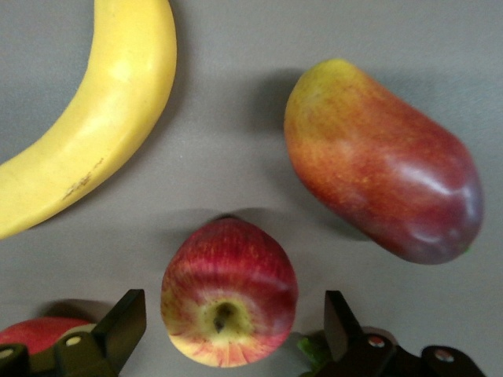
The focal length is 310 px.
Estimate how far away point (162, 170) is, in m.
0.187
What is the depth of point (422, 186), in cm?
13.2
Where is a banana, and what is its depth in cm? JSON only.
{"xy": [114, 110], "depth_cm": 14.2}
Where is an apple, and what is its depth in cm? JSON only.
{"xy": [229, 294], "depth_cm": 13.8}
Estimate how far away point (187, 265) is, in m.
0.145
